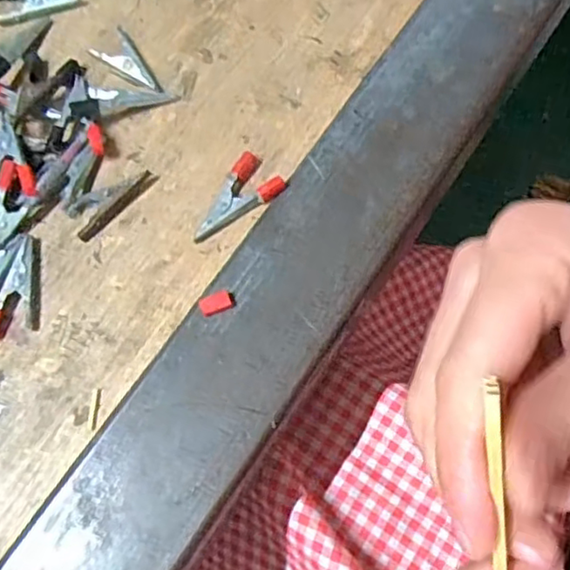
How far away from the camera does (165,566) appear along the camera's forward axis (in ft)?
0.77

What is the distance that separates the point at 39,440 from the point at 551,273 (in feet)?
0.67

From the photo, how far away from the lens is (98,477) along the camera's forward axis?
24.7cm

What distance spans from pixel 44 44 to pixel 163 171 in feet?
0.32

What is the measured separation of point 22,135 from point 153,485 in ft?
0.56

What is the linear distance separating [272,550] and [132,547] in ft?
0.33

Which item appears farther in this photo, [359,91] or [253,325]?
[359,91]

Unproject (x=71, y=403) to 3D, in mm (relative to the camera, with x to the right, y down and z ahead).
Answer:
(-87, 49, 260)

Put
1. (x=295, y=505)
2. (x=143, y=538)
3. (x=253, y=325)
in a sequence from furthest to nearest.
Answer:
(x=295, y=505) > (x=253, y=325) > (x=143, y=538)

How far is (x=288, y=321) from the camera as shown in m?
0.26

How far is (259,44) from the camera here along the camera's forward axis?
12.37 inches

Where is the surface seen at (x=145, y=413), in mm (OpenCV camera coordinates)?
(-56, 52, 254)

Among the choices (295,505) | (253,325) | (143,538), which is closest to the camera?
(143,538)

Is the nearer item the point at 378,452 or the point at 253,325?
the point at 253,325

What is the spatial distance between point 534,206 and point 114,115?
0.21 meters

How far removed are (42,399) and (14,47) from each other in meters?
0.18

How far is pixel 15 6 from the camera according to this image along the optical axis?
12.83 inches

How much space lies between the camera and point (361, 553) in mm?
303

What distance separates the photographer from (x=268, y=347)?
0.26 meters

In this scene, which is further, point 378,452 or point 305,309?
point 378,452

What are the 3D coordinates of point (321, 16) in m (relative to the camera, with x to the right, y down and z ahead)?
(0.018, -0.135, 0.319)

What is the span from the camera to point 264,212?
0.28 meters

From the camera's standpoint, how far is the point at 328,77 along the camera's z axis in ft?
1.01
